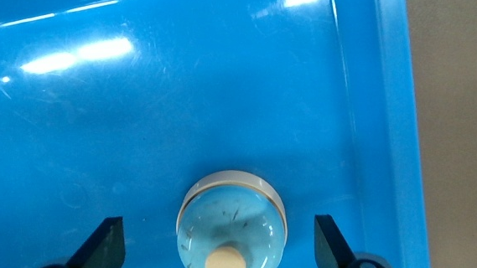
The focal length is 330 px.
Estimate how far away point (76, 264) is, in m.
0.113
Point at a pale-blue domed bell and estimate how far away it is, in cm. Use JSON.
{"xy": [233, 230], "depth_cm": 16.1}
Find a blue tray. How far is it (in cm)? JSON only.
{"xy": [389, 69], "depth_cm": 14.7}
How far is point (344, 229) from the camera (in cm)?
19.4
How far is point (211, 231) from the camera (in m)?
0.162
